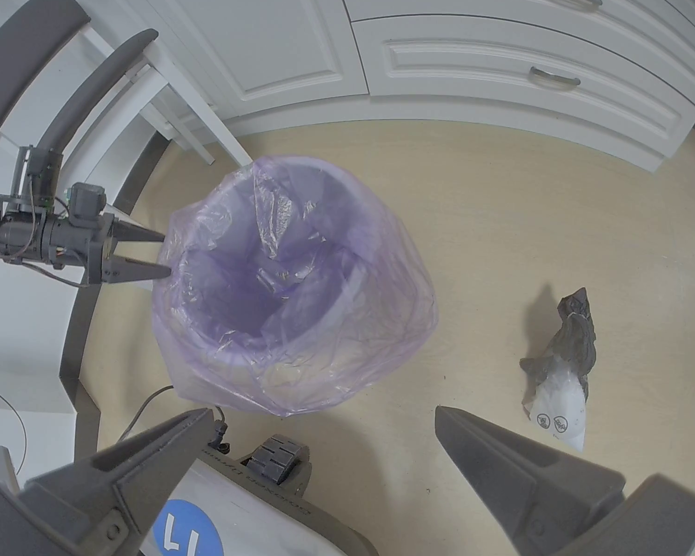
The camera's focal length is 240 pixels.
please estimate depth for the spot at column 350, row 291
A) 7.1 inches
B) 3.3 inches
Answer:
A) 7.1 inches
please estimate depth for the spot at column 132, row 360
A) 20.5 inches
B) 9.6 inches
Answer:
A) 20.5 inches
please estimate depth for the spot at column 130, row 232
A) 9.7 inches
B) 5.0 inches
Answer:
A) 9.7 inches
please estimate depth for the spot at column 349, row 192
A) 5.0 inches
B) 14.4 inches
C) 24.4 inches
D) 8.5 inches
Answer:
D) 8.5 inches
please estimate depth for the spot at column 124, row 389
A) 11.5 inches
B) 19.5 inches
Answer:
B) 19.5 inches
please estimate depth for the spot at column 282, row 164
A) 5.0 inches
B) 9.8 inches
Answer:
B) 9.8 inches
